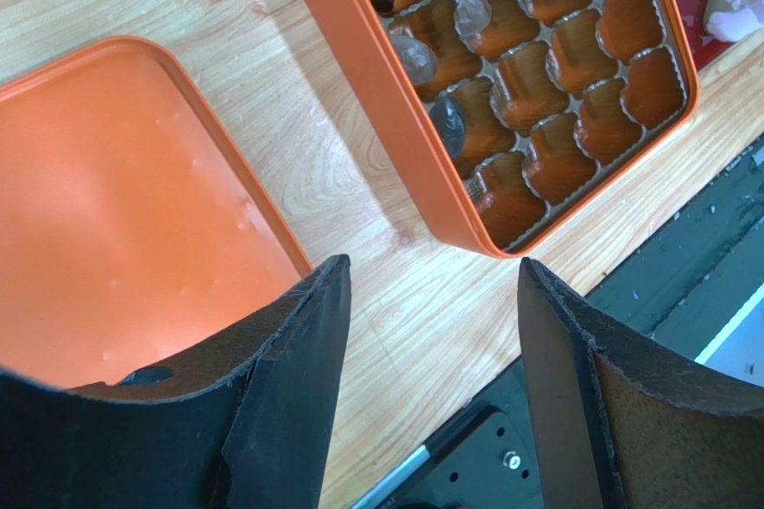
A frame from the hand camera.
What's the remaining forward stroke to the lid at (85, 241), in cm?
6.1 cm
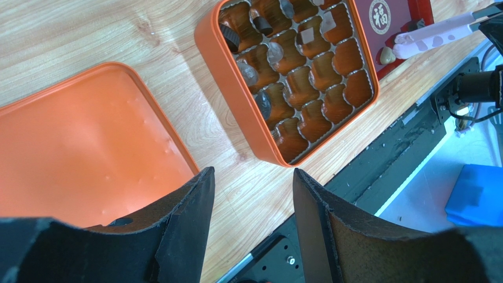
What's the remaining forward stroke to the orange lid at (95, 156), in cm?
6.1 cm
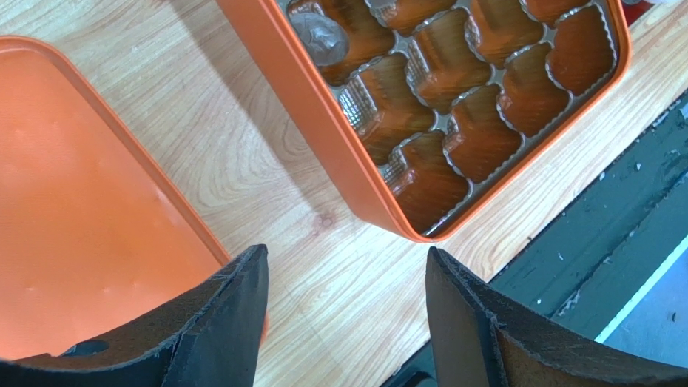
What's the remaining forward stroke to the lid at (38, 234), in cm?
4.2 cm
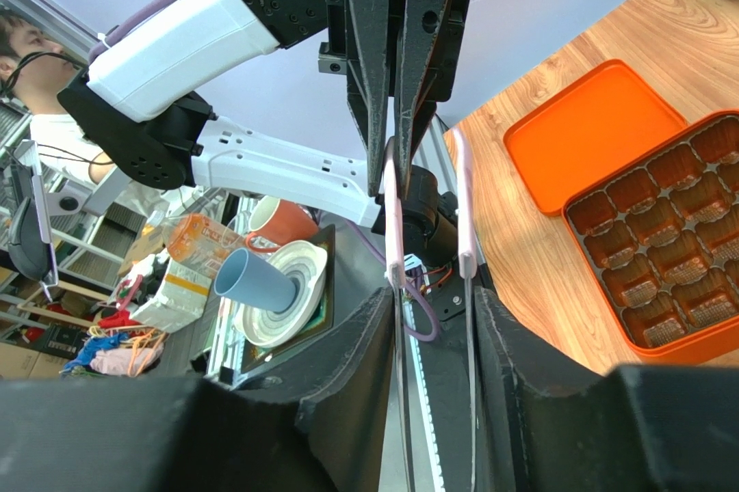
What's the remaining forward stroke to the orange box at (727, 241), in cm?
16.0 cm
